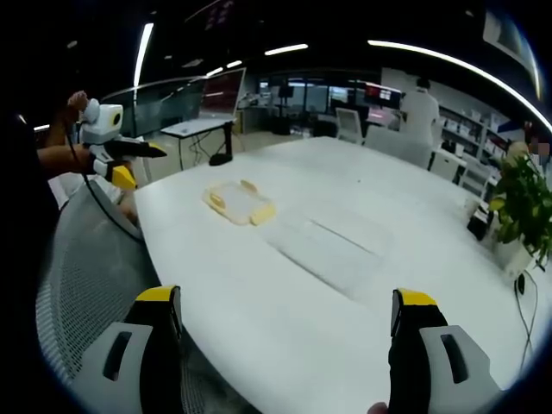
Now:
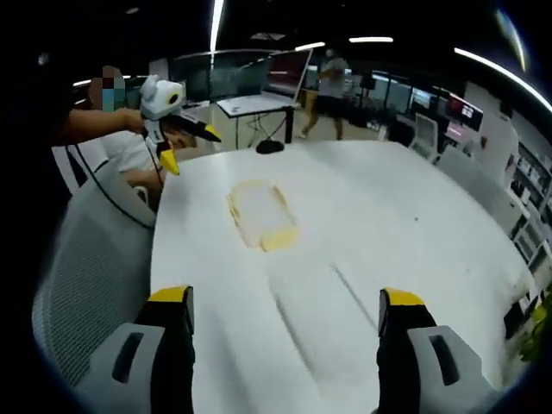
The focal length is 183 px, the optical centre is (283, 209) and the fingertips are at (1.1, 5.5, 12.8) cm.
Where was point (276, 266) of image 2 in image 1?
[268, 232]
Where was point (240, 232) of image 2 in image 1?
[226, 218]
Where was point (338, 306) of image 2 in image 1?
[331, 244]
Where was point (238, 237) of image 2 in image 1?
[226, 221]
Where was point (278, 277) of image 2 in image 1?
[273, 238]
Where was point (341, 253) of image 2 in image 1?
[314, 213]
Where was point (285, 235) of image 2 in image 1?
[267, 211]
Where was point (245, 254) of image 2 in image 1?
[237, 230]
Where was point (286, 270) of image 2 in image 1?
[278, 232]
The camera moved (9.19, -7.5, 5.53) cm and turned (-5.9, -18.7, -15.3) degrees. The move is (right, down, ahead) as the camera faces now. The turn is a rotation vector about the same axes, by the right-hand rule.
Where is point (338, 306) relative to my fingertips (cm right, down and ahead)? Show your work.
Match in image 1: (331, 244)
Lens distortion: too large to triangulate
Depth by eye ≈ 22.6 cm
Right of the camera ≈ 7.8 cm
Down from the camera ≈ 13.8 cm
Offset = (right, down, depth) - fingertips = (7.8, 13.8, 22.6) - (1.1, 5.5, 12.8) = (6.7, 8.3, 9.8) cm
Is that point where the fingertips would close? no
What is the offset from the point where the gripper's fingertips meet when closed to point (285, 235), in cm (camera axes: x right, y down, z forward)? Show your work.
Match in image 1: (267, 211)
Lens distortion: small
Corrected for the turn = (267, 211) rotated by (5.9, 18.7, 15.3) degrees = (330, 196)
Parallax in x = 330 - 285 = 45 px
Pixels from centre = 330 - 283 = 47 px
Depth = (focal length × move right - pixels from centre × move ahead) / parallax = (183 × 9.19 - 47 × 5.53) / 45 = (1681.77 - 259.91) / 45 = 1421.86 / 45 = 31.6 cm
Right of the camera = (x - centre x) × depth / focal length = (285 - 283) × 31.6 / 183 = 0.3 cm
Down from the camera = (y - centre y) × depth / focal length = (235 - 209) × 31.6 / 183 = 4.5 cm
Offset = (right, down, depth) - fingertips = (0.3, 4.5, 31.6) - (1.1, 5.5, 12.8) = (-0.8, -1.0, 18.8) cm
Is that point where the fingertips would close? no
